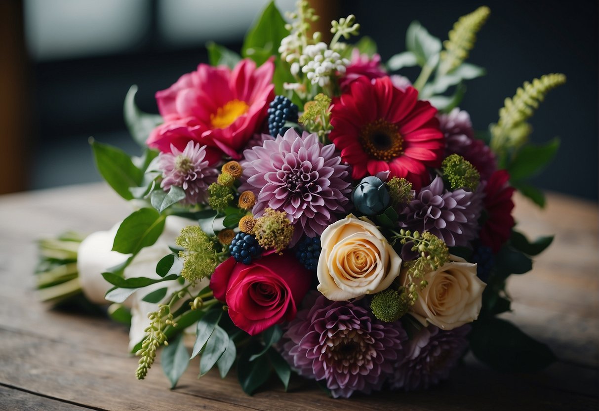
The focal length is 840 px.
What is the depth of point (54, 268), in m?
0.73
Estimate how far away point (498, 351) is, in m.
0.61
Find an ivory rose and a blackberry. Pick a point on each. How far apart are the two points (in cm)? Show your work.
Ivory rose: at (355, 260), depth ≈ 53.2 cm
Blackberry: at (281, 115), depth ≈ 57.9 cm
Offset across the image ≈ 10.8 cm
Depth offset = 57.9 − 53.2 = 4.7 cm
Total distance = √(offset across the image² + depth offset²) = √(10.8² + 4.7²) = 11.8 cm
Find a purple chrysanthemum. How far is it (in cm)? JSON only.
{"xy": [342, 346], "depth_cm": 56.3}
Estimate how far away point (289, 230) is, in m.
0.54
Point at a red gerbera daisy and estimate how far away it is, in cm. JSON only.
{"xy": [387, 131], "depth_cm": 58.5}
